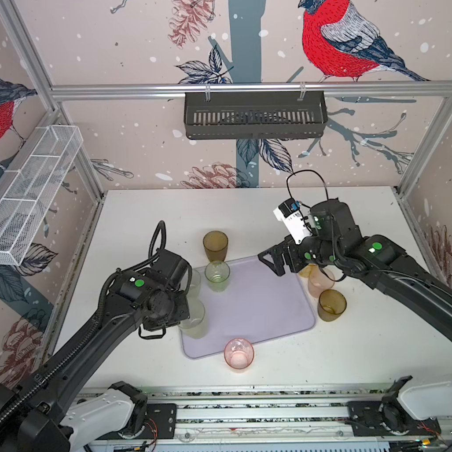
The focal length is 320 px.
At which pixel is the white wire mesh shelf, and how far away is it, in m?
(6, 234), 0.715 m
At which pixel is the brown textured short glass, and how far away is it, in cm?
(331, 304), 89.9 cm
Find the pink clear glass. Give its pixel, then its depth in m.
(239, 354), 0.838 m
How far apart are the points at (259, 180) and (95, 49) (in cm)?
68.1
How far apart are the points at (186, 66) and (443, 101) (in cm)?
78.3
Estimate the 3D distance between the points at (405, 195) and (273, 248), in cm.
85.6
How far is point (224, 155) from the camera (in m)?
1.159
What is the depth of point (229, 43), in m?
0.880
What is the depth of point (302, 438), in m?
0.725
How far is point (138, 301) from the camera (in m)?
0.522
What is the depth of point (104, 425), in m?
0.564
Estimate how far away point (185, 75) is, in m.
0.938
